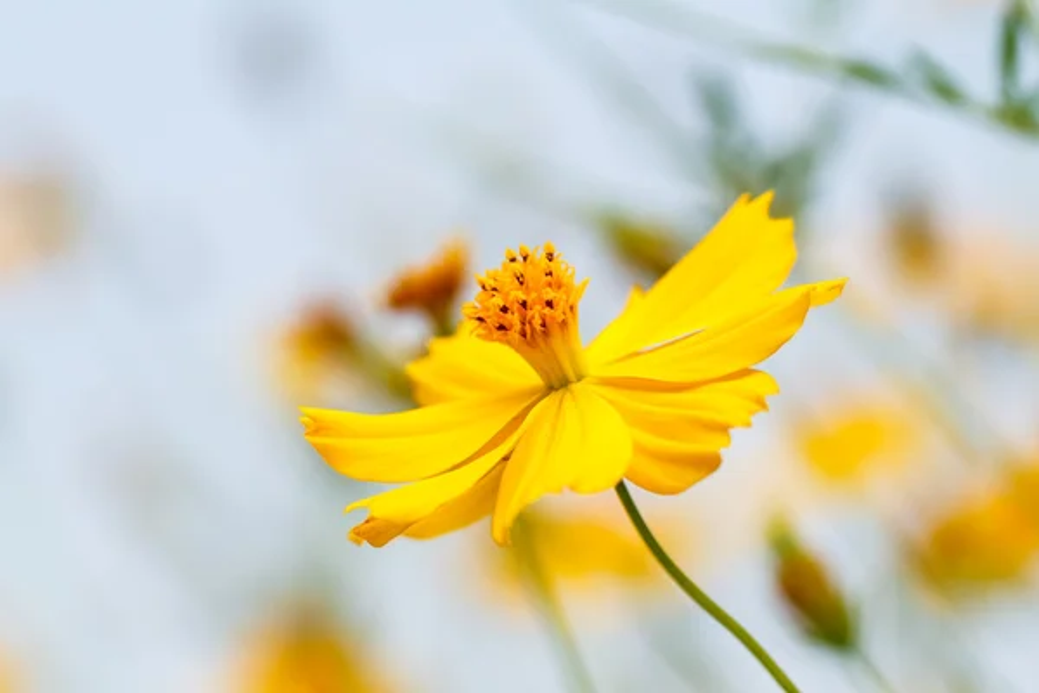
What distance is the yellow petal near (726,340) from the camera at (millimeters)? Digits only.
177
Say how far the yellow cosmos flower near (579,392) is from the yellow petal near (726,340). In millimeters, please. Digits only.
19
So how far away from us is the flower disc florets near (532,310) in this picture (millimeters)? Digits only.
197
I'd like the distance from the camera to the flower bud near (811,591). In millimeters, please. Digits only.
216
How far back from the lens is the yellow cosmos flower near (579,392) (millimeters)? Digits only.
190
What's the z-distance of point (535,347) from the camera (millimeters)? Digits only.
196
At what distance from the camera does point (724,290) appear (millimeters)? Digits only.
188
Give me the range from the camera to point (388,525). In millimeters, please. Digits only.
168
